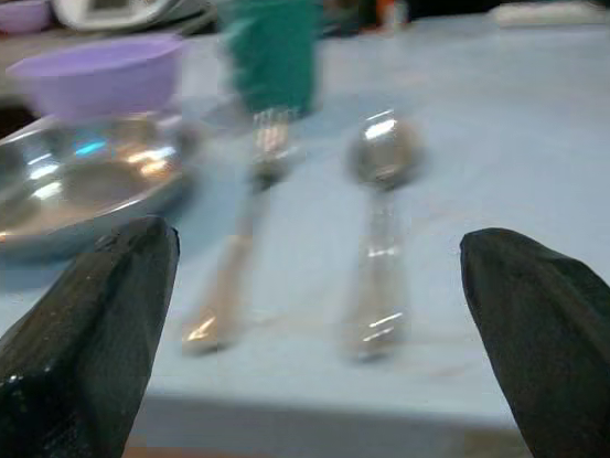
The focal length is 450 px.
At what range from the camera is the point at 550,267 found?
0.075m

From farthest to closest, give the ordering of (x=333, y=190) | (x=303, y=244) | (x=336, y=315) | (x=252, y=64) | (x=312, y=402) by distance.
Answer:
(x=252, y=64)
(x=333, y=190)
(x=303, y=244)
(x=336, y=315)
(x=312, y=402)

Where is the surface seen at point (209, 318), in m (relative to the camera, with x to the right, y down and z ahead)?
(-0.040, 0.037, 0.186)

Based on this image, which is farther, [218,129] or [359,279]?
[218,129]

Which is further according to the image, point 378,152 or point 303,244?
point 378,152

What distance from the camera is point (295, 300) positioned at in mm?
192

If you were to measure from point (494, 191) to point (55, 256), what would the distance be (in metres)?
0.238

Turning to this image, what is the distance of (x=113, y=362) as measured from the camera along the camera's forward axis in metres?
0.067

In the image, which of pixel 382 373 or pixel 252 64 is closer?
pixel 382 373

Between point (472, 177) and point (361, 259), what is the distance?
10.5cm

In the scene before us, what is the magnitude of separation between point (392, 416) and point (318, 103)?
31.2cm

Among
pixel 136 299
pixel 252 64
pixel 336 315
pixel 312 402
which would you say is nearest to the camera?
pixel 136 299

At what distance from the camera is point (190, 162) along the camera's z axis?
0.788 feet

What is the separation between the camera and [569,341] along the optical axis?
6.6 centimetres

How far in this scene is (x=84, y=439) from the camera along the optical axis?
0.061 meters

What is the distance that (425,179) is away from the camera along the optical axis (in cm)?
27.2

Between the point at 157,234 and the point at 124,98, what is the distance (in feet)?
0.934

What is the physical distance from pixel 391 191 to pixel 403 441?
147 millimetres

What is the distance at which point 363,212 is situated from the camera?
0.246 m

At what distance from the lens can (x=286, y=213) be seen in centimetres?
25.1

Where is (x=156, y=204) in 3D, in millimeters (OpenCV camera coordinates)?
(-75, -12, 224)

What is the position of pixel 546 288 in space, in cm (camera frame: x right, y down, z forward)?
(3.8, 0.9, 7.2)

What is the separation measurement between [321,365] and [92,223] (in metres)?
0.124
